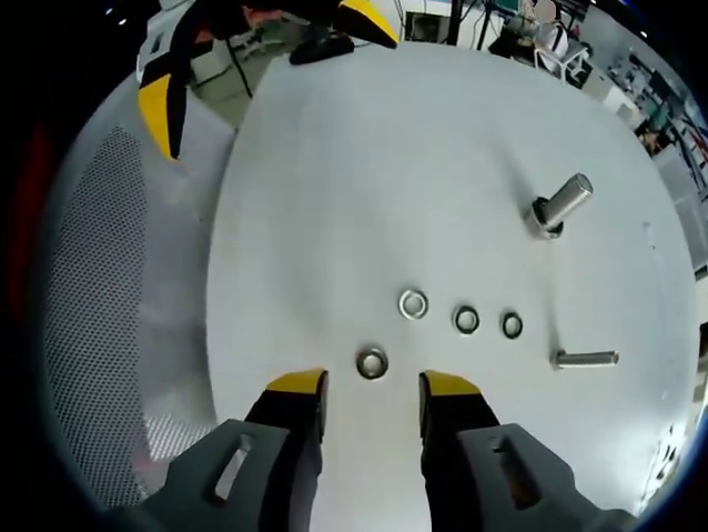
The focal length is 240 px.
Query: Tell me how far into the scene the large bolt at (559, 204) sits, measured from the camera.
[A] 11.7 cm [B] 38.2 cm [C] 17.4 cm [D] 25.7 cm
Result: [A]
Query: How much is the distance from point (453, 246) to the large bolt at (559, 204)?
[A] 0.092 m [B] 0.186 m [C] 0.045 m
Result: [A]
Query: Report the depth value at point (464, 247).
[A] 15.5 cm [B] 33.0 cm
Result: [A]
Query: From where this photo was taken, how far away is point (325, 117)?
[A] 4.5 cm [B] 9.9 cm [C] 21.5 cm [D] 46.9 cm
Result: [C]
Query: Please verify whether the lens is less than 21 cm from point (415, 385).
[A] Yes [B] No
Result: [A]
